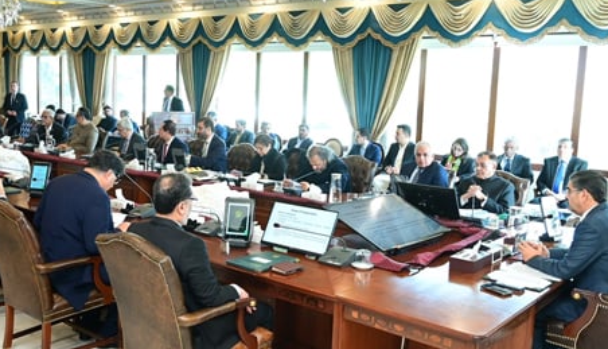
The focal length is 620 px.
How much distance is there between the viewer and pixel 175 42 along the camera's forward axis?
11.4 metres

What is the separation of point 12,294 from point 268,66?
26.4 ft

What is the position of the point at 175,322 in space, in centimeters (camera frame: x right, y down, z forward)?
(-54, 62, 255)

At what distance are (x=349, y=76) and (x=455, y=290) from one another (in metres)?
6.62

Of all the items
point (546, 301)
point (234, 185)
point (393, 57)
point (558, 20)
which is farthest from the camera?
point (393, 57)

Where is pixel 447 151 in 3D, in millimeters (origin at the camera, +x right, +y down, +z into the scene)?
(2029, -327, 8948)

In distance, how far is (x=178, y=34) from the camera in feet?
37.0

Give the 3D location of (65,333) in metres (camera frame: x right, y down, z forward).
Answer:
(-1.55, 1.03, 3.95)

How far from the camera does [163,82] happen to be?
1279cm

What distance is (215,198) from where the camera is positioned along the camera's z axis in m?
4.34

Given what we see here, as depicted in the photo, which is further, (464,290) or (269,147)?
(269,147)

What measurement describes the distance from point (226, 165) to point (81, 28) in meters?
7.81

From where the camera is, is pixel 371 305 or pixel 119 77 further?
pixel 119 77

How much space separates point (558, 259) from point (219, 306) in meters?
1.91

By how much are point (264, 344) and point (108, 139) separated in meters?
6.97

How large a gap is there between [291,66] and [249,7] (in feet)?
4.06

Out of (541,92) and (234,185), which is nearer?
(234,185)

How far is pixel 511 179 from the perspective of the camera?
241 inches

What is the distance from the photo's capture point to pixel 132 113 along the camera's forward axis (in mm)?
13371

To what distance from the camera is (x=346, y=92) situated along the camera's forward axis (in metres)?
9.25

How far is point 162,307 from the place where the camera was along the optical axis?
8.47 ft

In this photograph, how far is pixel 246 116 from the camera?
11.4 metres

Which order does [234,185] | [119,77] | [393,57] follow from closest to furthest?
[234,185], [393,57], [119,77]
